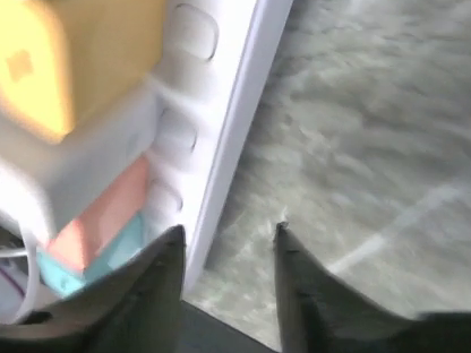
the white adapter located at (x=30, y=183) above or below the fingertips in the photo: above
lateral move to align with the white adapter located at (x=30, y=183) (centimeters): 5 left
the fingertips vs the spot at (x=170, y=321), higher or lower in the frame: higher
